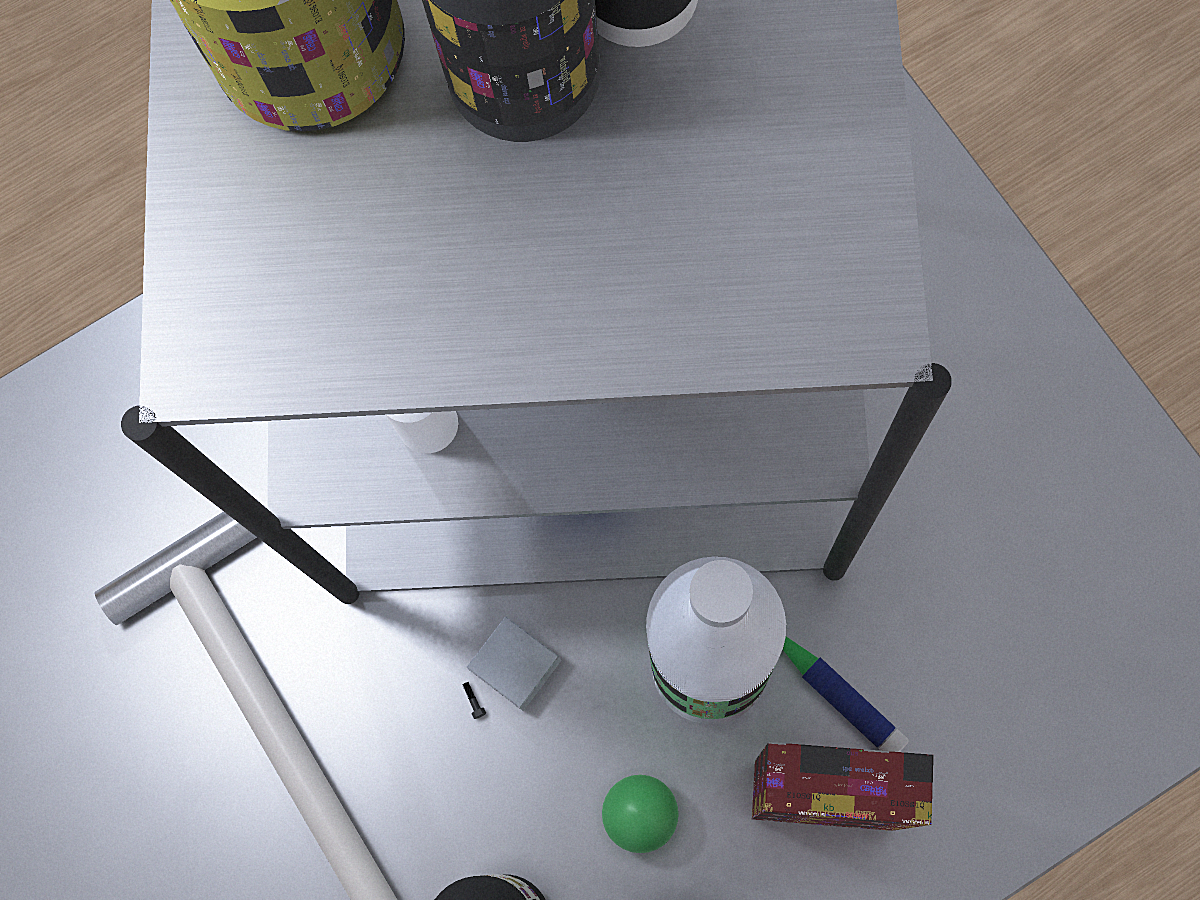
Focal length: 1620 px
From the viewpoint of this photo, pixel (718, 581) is 77.1 centimeters away.
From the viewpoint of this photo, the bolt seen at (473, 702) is 105.6 centimeters away.
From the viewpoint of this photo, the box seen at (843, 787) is 87.5 centimeters away.
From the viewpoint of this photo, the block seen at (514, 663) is 104.5 centimeters away.
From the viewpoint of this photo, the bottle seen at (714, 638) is 81.8 centimeters away.
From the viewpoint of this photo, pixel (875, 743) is 103.2 centimeters away.
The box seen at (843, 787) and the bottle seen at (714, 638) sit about 12.8 centimeters from each other.
